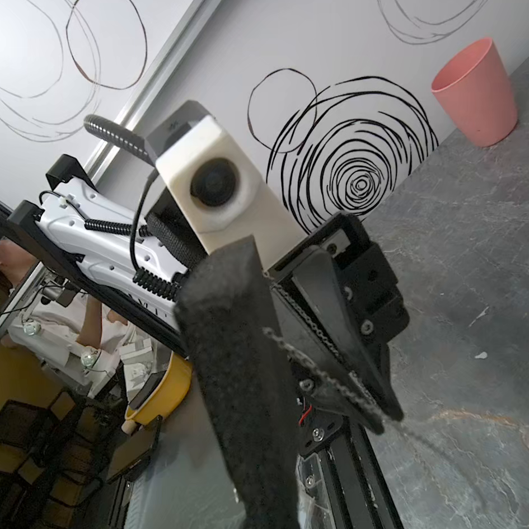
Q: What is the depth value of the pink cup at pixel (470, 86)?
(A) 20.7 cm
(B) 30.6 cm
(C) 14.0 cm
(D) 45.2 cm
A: D
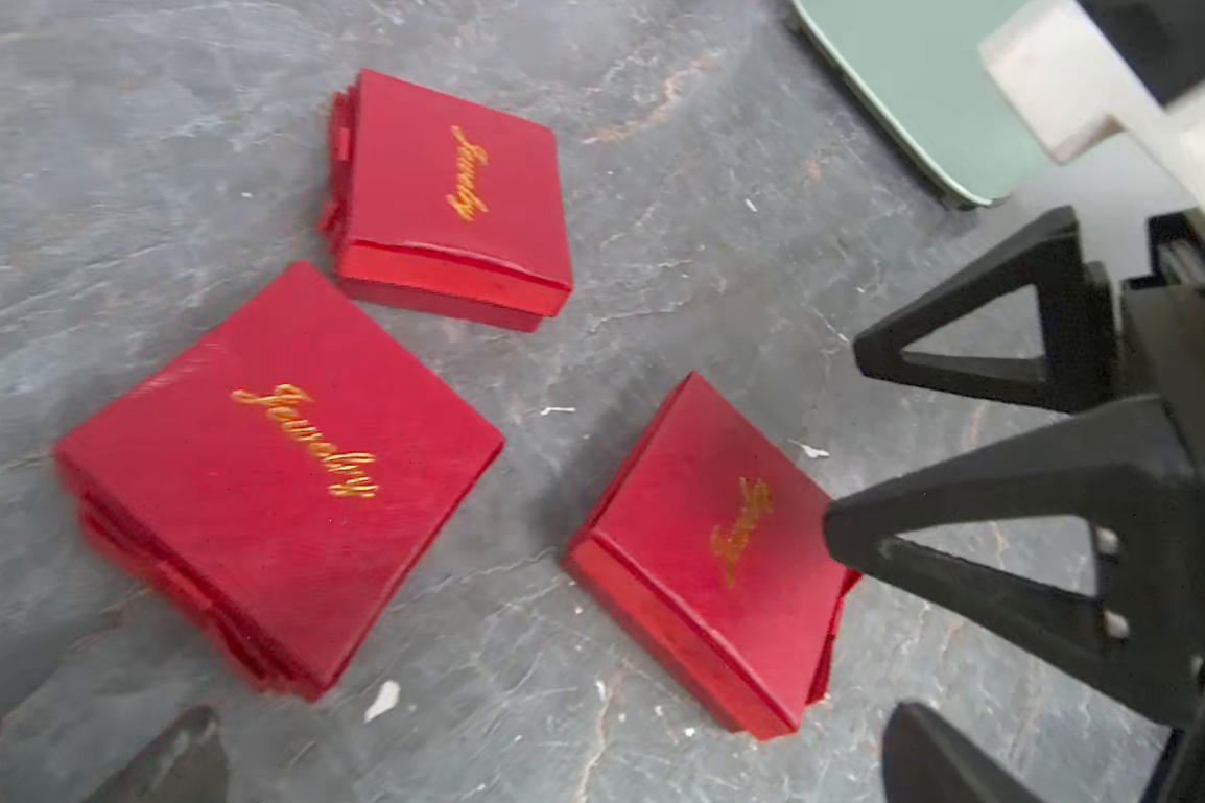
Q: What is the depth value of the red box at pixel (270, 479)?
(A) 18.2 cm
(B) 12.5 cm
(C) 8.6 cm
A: A
